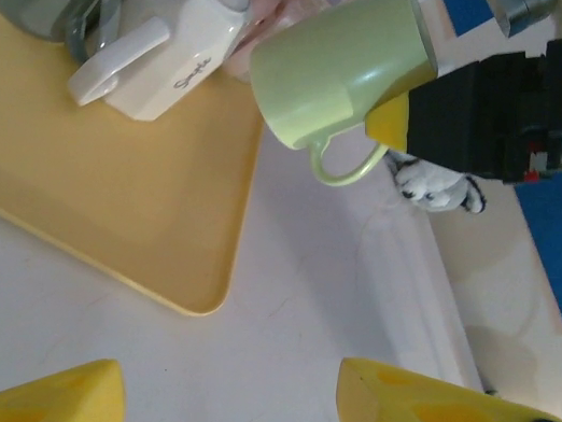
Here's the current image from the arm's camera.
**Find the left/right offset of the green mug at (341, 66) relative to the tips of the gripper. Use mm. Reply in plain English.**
I'd say 67 mm to the right.

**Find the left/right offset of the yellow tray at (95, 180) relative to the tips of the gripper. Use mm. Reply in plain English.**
I'd say 89 mm to the left.

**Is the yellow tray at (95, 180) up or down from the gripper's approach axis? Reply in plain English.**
Move the gripper down.

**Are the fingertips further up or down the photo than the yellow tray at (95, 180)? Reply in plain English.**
The fingertips are further down in the photo.

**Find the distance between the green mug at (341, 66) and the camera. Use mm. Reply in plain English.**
Roughly 248 mm.

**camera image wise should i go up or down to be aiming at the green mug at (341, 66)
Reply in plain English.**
Up, toward the green mug at (341, 66).

